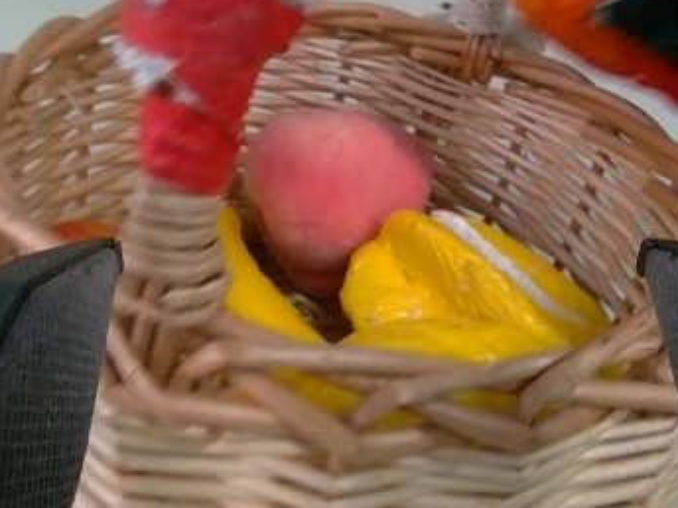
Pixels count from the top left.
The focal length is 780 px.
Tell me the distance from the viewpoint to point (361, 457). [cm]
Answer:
12.3
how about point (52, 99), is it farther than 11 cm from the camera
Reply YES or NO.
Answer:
YES
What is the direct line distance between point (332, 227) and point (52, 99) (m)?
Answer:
0.092
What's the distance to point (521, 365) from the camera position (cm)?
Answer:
12.7
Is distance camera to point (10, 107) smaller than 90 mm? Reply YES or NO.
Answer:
NO
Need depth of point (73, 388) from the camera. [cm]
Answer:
8.6
